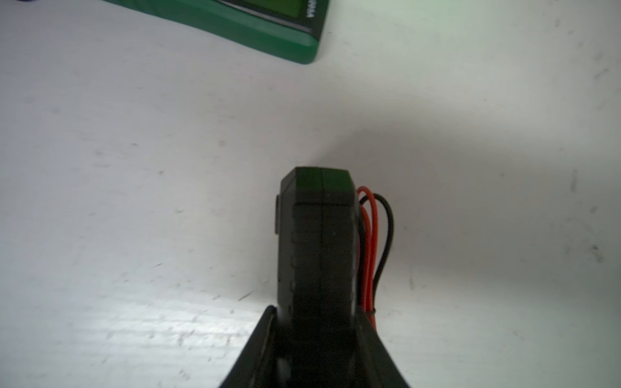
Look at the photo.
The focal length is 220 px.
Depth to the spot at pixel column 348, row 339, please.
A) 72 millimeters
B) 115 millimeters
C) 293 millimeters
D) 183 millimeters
A) 72 millimeters
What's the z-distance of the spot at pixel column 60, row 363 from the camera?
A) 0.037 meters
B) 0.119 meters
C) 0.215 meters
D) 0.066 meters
B) 0.119 meters
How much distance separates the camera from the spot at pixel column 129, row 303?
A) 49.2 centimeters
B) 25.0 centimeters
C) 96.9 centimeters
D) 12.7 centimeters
D) 12.7 centimeters
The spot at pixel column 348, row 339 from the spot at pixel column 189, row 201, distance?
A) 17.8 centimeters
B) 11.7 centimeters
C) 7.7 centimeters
B) 11.7 centimeters
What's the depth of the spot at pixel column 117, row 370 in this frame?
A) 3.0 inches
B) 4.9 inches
B) 4.9 inches
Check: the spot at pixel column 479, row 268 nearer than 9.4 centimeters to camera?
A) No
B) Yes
A) No
